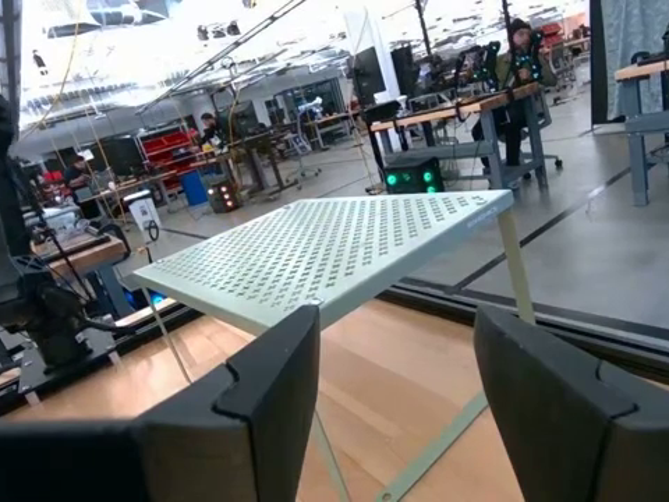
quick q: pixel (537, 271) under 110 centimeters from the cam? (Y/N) N.
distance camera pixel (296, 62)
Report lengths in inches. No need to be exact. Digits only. 182
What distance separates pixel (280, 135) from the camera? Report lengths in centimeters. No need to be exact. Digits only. 481
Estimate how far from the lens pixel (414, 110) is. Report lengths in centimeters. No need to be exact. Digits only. 347
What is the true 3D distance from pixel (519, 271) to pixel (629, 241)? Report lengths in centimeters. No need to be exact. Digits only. 243
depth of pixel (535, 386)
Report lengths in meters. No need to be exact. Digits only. 0.08
